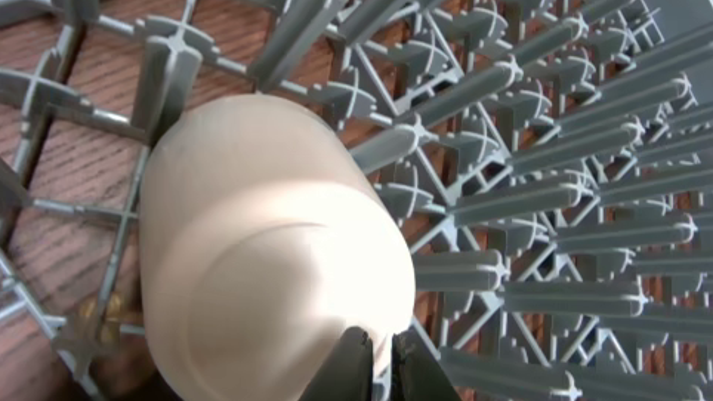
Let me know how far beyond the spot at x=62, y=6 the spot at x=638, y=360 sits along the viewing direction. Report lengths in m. 0.113
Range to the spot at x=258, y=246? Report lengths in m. 0.102
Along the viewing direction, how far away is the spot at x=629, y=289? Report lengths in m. 0.188
